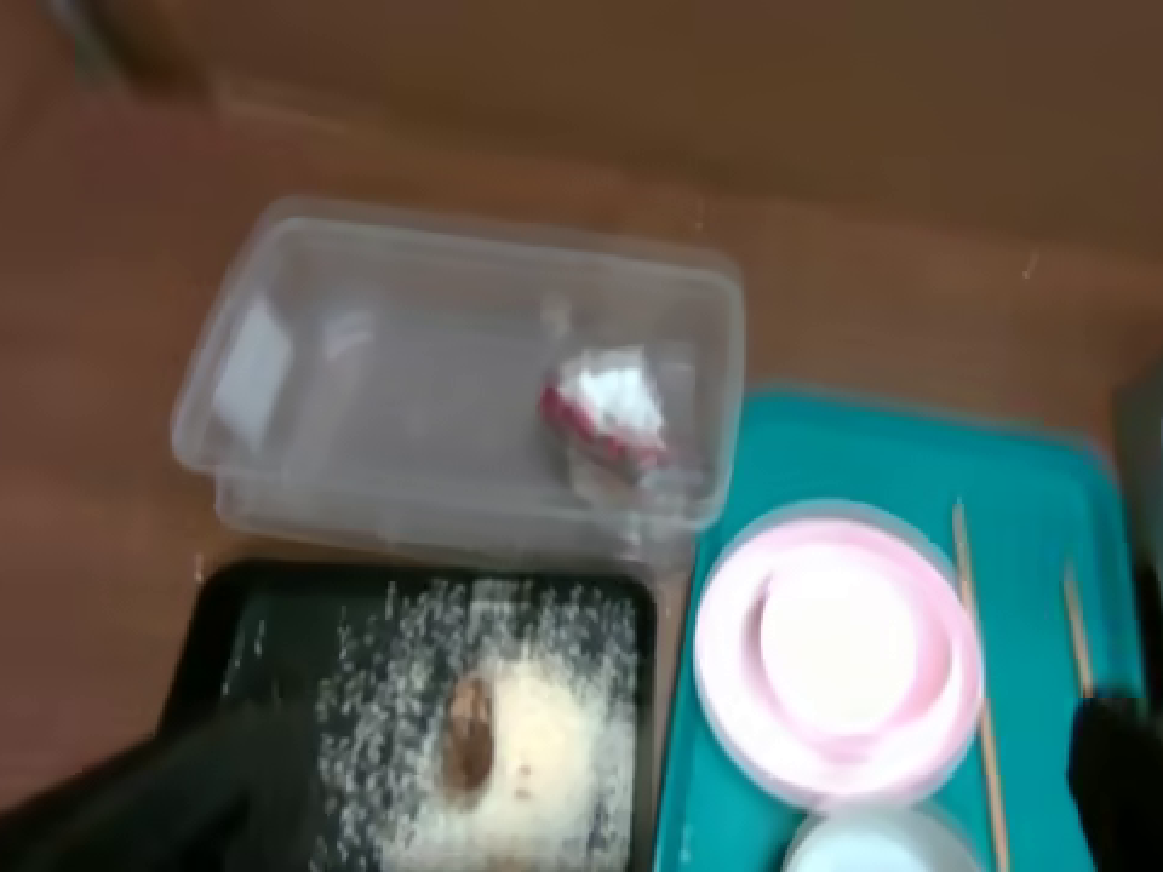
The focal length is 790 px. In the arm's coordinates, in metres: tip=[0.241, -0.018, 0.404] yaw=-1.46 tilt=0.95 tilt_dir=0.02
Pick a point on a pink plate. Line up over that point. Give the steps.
Pink plate: pixel (837, 650)
Going straight down, the gripper lands at: (602, 825)
Error right in the image ≈ 0.144 m
Error up in the image ≈ 0.104 m
Image right, in the arm's axes = (cos(yaw), sin(yaw)) = (cos(-1.46), sin(-1.46)) = (0.111, -0.994)
Image up, in the arm's axes = (-sin(yaw), cos(yaw)) = (0.994, 0.111)
Move = error right × image right + error up × image up = 0.144 × (0.111, -0.994) + 0.104 × (0.994, 0.111) = (0.119, -0.132) m
New position = tip + move = (0.241, -0.018) + (0.119, -0.132) = (0.360, -0.150) m
Length of the move = √(0.119² + (-0.132)²) = 0.178 m
Lined up before moving (within 0.02 m)? 0.178 ≥ 0.02, so no
